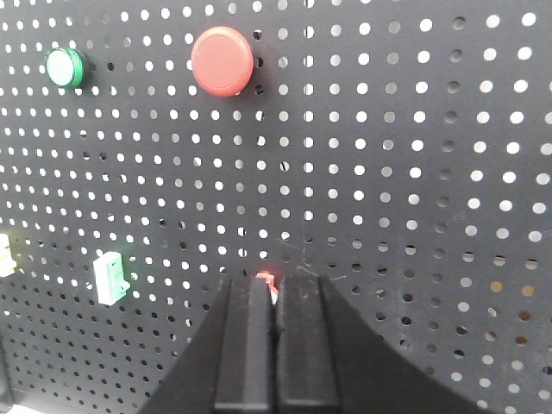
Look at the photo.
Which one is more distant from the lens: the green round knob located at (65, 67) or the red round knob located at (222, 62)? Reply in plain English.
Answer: Of the green round knob located at (65, 67) and the red round knob located at (222, 62), the more remote from the camera is the green round knob.
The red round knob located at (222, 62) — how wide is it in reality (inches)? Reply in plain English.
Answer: The real width of the red round knob located at (222, 62) is roughly 1.5 inches.
